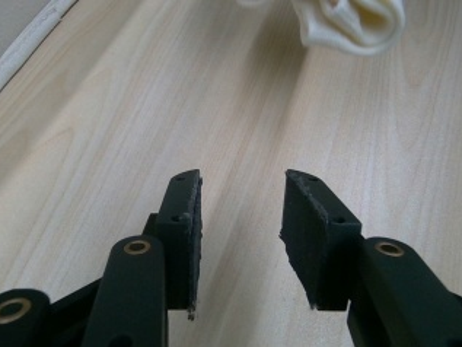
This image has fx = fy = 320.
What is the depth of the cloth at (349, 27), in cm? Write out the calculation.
Actual size ≈ 3.5 cm
Edges: (300, 27), (402, 27)
Size in pixels = 402 - 300 = 102 px
Depth = focal length × actual size / size in pixels = 320 × 3.5 / 102 = 11.0 cm
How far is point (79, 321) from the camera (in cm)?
6.3
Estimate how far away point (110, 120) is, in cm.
16.6
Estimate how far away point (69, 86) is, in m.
0.173
